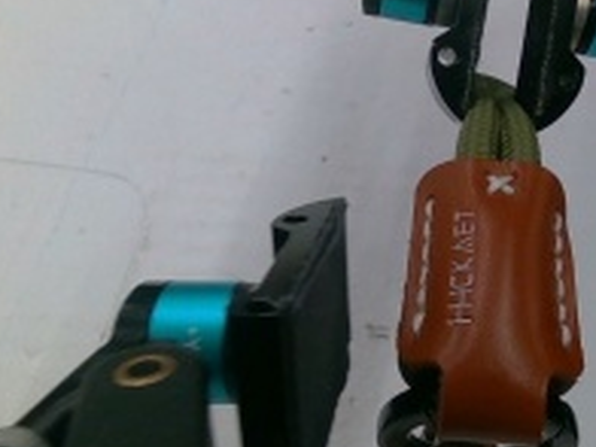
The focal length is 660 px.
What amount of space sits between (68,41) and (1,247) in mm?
118

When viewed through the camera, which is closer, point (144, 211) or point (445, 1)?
point (445, 1)

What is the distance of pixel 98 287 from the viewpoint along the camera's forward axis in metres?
0.274

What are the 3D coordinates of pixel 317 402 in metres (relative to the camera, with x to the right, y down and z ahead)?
(0.003, 0.024, 0.089)

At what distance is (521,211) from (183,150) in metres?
0.231

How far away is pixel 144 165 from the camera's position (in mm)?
304

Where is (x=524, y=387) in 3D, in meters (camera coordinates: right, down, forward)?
(0.029, 0.021, 0.081)

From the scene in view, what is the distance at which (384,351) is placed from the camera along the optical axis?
240 mm

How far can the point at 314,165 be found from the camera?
0.950 feet

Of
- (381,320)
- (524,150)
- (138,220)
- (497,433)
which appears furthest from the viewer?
(138,220)

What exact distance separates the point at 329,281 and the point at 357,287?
0.163 meters

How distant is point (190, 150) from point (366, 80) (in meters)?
0.086

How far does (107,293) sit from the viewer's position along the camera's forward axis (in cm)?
27.2

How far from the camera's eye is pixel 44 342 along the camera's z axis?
10.46 inches

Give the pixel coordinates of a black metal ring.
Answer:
(551, 442)

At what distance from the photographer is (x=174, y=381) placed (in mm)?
70

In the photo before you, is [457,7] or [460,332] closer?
[460,332]

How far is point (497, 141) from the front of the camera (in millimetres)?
107
